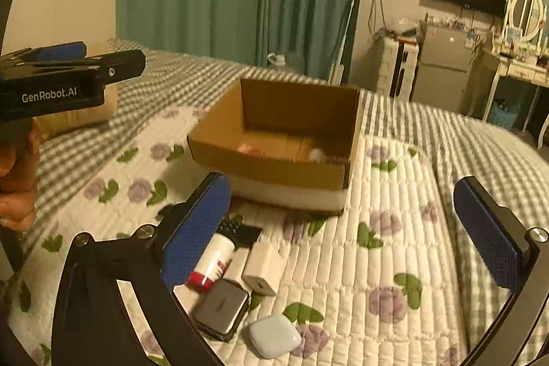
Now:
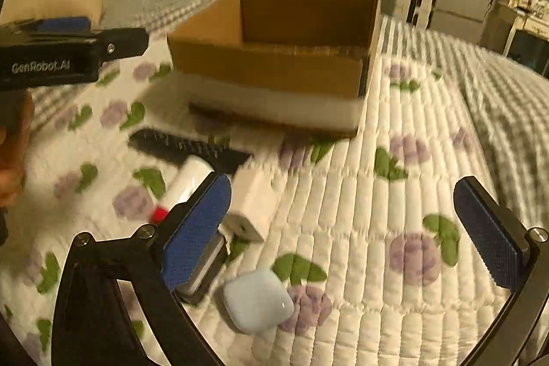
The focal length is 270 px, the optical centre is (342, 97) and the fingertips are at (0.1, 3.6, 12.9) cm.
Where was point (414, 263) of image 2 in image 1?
[387, 307]
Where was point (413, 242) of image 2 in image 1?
[385, 293]
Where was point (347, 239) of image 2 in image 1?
[338, 291]
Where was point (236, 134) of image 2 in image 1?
[247, 212]
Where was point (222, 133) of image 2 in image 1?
[235, 211]
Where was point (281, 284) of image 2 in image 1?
[291, 324]
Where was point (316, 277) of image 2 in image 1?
[316, 319]
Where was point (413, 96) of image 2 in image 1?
[390, 175]
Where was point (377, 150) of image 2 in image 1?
[359, 224]
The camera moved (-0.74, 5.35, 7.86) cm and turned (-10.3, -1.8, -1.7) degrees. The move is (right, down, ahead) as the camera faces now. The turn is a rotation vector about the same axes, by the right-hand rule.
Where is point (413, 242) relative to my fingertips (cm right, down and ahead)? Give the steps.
In image 1: (385, 293)
Lens distortion: significant, but it mostly cancels in the depth
Corrected for the turn = (385, 293) rotated by (10.3, 1.8, 1.7) degrees = (384, 229)
Shift in x = 384 - 413 = -29 px
Pixels from centre = 384 - 342 = 42 px
Depth = (focal length × move right - pixels from centre × move ahead) / shift = (270 × (-0.74) - 42 × 7.86) / (-29) = (-199.8 - 330.12) / (-29) = -529.92 / (-29) = 18.3 cm
Right of the camera ≈ 5.5 cm
Down from the camera ≈ 11.3 cm
From the fingertips = (right, down, depth) - fingertips = (5.5, 11.3, 18.3) - (0.1, 3.6, 12.9) = (5.4, 7.7, 5.4) cm
Between the fingers? no
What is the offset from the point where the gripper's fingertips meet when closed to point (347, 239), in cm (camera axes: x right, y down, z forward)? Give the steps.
In image 1: (338, 291)
Lens distortion: too large to triangulate
Depth by eye ≈ 19.9 cm
Right of the camera ≈ 0.4 cm
Down from the camera ≈ 11.6 cm
From the fingertips = (right, down, depth) - fingertips = (0.4, 11.6, 19.9) - (0.1, 3.6, 12.9) = (0.3, 8.0, 7.0) cm
Between the fingers? no
